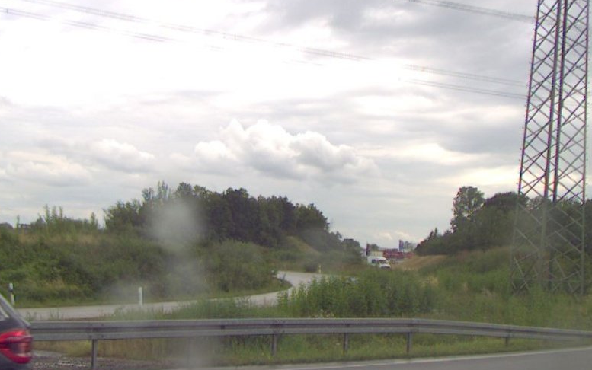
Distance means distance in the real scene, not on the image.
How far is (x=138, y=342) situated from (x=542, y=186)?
43.8 m

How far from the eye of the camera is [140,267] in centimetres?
4536

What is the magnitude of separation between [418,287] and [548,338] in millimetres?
9209

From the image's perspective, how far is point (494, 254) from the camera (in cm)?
6595

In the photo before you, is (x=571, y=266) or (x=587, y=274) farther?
(x=571, y=266)

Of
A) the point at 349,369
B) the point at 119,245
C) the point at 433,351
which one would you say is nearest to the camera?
the point at 349,369

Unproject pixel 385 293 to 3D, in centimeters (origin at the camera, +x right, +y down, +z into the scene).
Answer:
(334, 394, 2844)

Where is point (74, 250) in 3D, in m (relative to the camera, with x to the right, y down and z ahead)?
(-13.43, 3.74, 44.21)

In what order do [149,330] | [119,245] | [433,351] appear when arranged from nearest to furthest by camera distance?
[149,330], [433,351], [119,245]

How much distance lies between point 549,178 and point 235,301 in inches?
1409

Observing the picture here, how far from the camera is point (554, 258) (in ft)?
193

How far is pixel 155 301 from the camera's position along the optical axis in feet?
18.2

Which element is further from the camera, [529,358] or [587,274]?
[587,274]

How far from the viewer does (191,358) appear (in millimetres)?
5603

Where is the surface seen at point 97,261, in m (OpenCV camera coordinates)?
(-12.11, 4.42, 44.70)

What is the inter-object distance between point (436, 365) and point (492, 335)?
339 inches

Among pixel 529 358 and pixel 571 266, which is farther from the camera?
pixel 571 266

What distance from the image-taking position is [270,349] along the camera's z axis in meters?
14.6

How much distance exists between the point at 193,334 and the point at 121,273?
38.2m

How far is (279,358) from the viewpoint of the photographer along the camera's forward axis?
1437 cm

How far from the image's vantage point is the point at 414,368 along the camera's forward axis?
43.0 ft

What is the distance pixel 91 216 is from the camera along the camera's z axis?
73.2 metres

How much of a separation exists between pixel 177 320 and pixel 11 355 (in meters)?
1.33
